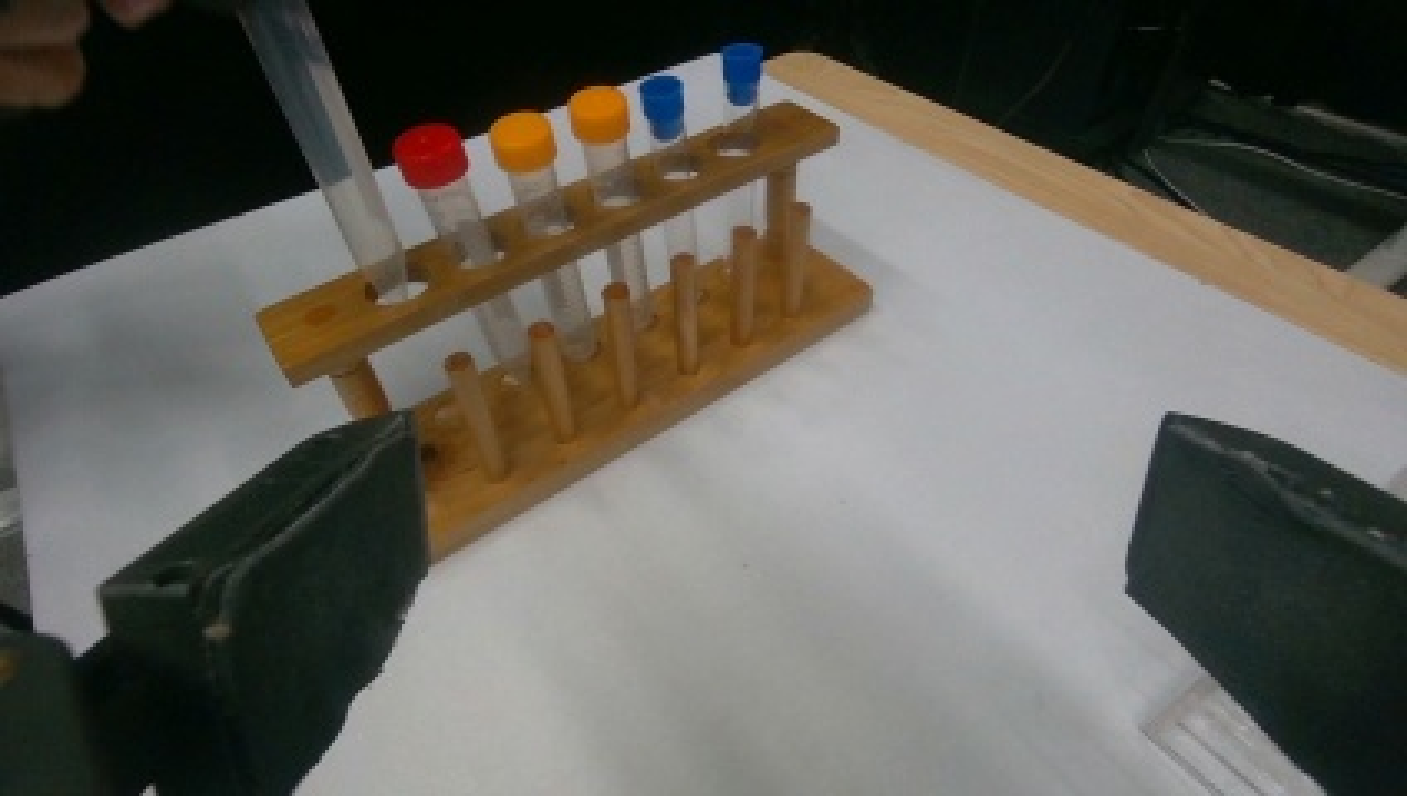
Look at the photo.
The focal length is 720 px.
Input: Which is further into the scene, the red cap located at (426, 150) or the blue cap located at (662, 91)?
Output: The blue cap.
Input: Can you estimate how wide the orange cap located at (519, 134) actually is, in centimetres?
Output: 1.9 cm.
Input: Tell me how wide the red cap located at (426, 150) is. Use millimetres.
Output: 20 mm.
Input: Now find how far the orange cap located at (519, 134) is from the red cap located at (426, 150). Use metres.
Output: 0.031 m.
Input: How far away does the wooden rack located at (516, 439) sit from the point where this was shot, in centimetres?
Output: 29.0 cm.
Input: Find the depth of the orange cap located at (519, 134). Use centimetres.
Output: 23.4 cm.
